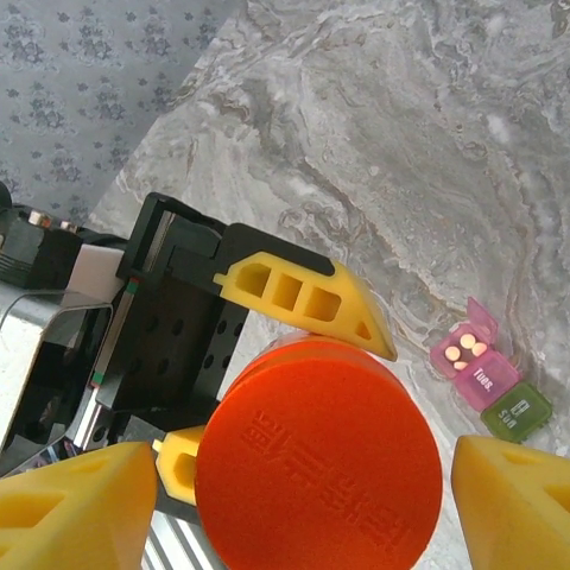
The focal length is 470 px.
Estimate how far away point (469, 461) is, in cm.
8.5
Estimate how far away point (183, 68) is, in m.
0.71
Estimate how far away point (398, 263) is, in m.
0.41
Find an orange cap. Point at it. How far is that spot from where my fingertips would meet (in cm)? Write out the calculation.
Where the fingertips would meet: at (303, 461), depth ≈ 9.3 cm
Orange cap: at (318, 469), depth ≈ 8.9 cm
Ahead = object depth − fingertip depth = 8.9 − 9.3 = -0.4 cm
Right of the fingertips ≈ 0.3 cm
Down from the fingertips ≈ 0.0 cm
Total distance = √(ahead² + right² + down²) = √((-0.4)² + 0.3² + 0.0²) = 0.5 cm
